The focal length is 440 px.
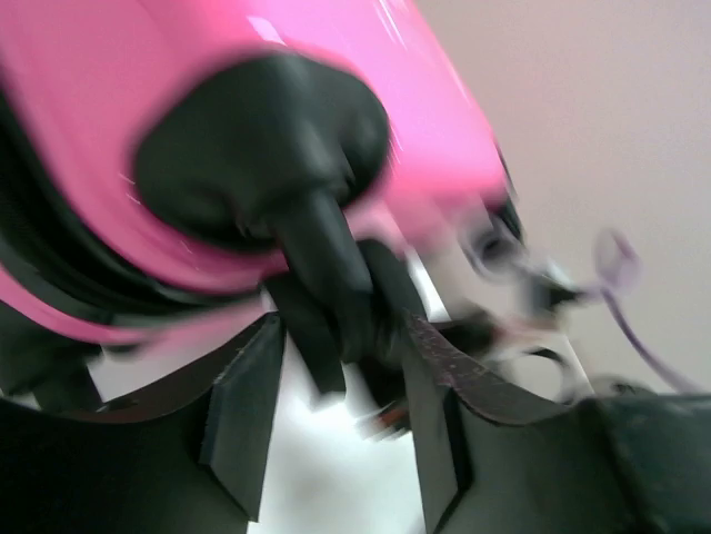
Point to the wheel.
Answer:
(261, 146)

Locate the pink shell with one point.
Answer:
(422,124)

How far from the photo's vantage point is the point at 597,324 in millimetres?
635

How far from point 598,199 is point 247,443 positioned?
25.49 inches

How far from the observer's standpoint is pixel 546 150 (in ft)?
2.110

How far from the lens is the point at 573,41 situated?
0.602 m

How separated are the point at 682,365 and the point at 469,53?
550 mm

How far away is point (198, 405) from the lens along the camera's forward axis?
74 millimetres

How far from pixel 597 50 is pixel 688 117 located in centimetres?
14.7

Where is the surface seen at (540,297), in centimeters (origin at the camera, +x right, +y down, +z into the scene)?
(10.7, 1.4, 25.5)

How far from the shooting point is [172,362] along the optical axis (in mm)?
329

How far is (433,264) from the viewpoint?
0.747 metres

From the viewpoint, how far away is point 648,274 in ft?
1.944

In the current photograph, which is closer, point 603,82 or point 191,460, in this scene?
point 191,460

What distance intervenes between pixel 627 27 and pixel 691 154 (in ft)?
0.612

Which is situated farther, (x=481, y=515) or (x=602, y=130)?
(x=602, y=130)

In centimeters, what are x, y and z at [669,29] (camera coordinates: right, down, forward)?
(39.0, -30.6, 54.1)

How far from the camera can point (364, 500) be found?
392mm

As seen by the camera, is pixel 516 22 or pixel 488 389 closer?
pixel 488 389
